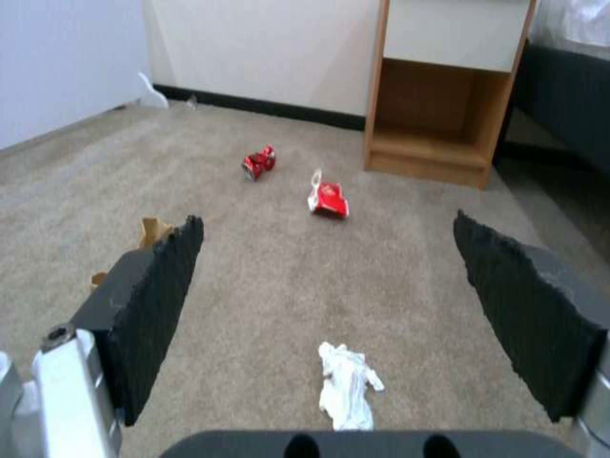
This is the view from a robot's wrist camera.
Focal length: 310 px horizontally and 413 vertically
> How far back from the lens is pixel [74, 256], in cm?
Approximately 63.8cm.
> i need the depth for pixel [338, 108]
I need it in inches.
The camera is 54.4in from pixel [338, 108].
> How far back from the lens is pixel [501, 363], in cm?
It's roughly 51.9cm from the lens.
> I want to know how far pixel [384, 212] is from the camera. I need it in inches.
It's about 34.3in away.
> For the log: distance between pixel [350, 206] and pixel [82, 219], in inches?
Around 26.7in, point to point.
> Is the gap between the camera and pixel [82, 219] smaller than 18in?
Nope
